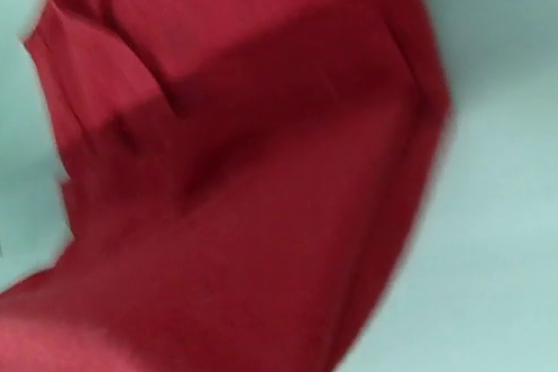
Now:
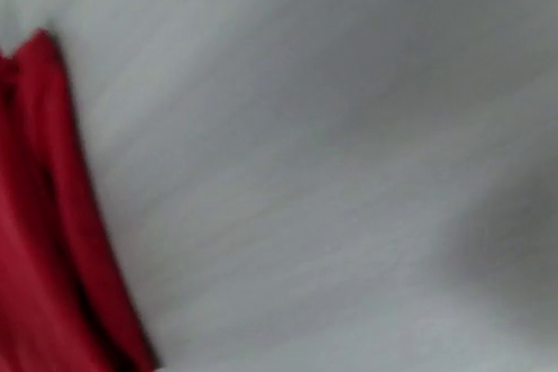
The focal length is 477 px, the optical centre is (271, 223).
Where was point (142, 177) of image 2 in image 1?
out of view
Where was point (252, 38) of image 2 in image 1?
out of view
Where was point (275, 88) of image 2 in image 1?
out of view
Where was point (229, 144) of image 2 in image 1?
out of view
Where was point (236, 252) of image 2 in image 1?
out of view
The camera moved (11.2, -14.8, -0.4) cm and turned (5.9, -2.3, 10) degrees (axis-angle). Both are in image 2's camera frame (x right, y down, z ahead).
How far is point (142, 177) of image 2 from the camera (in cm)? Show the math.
In image 1: out of view, so can't triangulate
Estimated depth ≈ 17.5 cm
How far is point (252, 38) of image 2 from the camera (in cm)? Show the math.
In image 1: out of view, so can't triangulate
Estimated depth ≈ 13.4 cm
